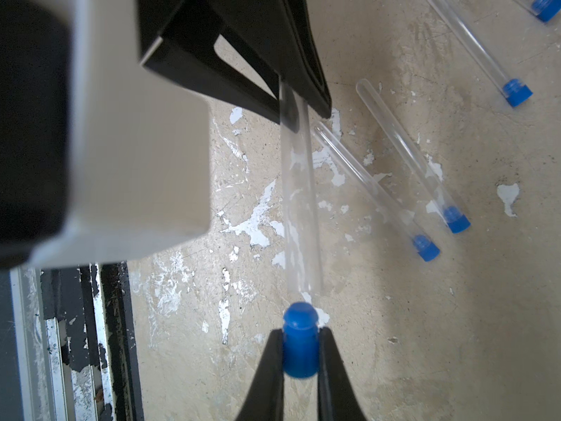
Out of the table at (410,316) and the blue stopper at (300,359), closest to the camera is the blue stopper.
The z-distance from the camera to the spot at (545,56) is 209 mm.
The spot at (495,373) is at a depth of 209 mm.
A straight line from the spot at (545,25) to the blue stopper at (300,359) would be 354 mm long.
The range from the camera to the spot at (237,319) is 235 mm.
